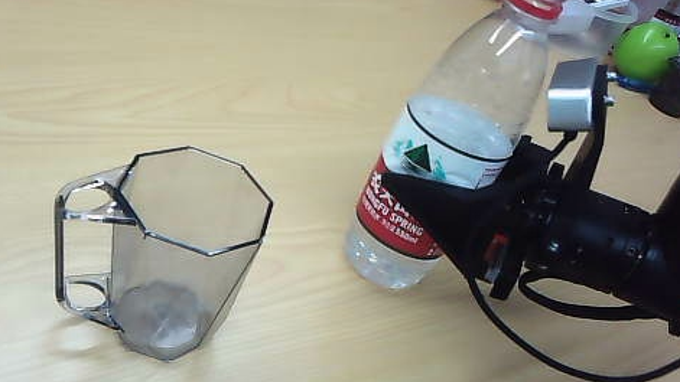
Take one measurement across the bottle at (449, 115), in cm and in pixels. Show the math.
True size ≈ 6.6 cm
Edge pixels: (416, 93), (508, 155)
Apparent size = √((508 - 416)² + (155 - 93)²) = 111 px
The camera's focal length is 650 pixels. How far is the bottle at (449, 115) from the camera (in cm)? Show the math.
Distance from the camera = focal length × true size / apparent size = 650 × 6.6 / 111 = 38.6 cm
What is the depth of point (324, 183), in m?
0.551
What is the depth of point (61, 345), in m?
0.369
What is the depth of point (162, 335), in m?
0.364
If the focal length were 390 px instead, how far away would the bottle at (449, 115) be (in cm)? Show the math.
Distance from the camera = focal length × true size / apparent size = 390 × 6.6 / 111 = 23.2 cm
